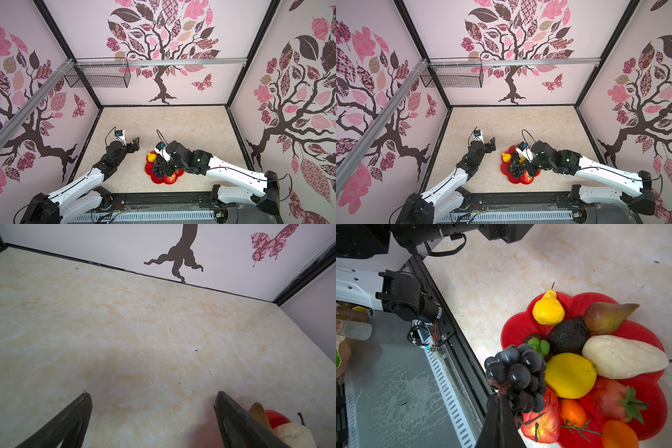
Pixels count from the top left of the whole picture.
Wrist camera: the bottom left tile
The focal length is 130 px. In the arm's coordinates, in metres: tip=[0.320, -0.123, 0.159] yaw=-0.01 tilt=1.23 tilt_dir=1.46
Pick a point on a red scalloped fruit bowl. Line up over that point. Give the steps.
Red scalloped fruit bowl: pixel (275, 415)
Going straight down, the gripper lands at: (126, 429)
Offset right in the picture ≈ 0.252 m
Offset up in the picture ≈ 0.020 m
Picture right, in the arm's axes = (cos(yaw), sin(yaw)) = (cos(-0.01), sin(-0.01)) = (1.000, -0.010)
Picture up, in the arm's axes = (-sin(yaw), cos(yaw)) = (0.010, 1.000)
Move = offset right · picture right + offset up · picture up = 0.252 · (1.000, -0.010) + 0.020 · (0.010, 1.000) = (0.252, 0.017) m
Goal = tip + move = (0.320, -0.123) + (0.252, 0.017) = (0.572, -0.106) m
Length of the move = √(0.252² + 0.017²) = 0.253 m
Lined up already (within 0.02 m)? 0.253 ≥ 0.02, so no
